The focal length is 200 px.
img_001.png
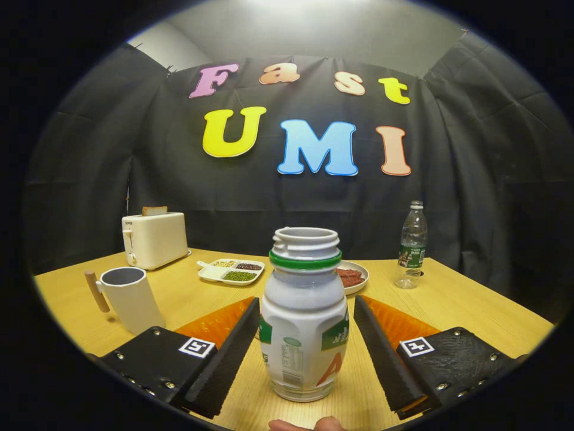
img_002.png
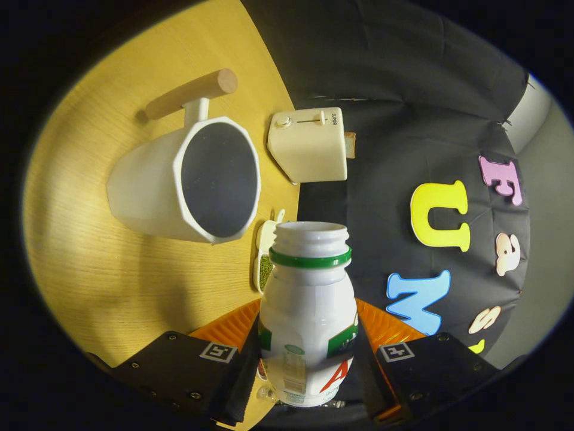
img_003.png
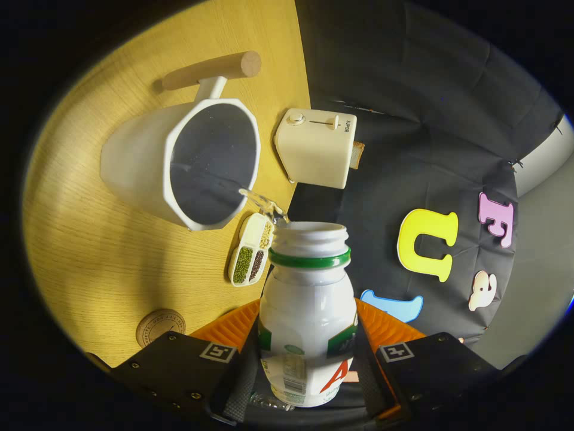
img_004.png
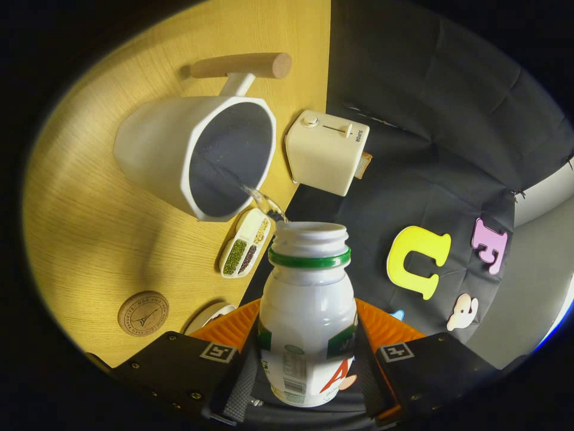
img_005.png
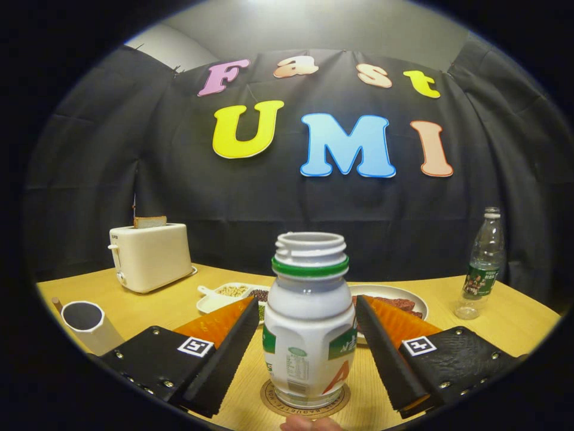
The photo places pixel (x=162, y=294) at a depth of 36.0cm.
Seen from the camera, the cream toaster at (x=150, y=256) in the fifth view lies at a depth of 36.8cm.
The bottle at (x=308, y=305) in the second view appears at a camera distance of 8.2cm.
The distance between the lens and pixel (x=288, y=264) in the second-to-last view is 8.5cm.
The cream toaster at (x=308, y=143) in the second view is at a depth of 36.5cm.
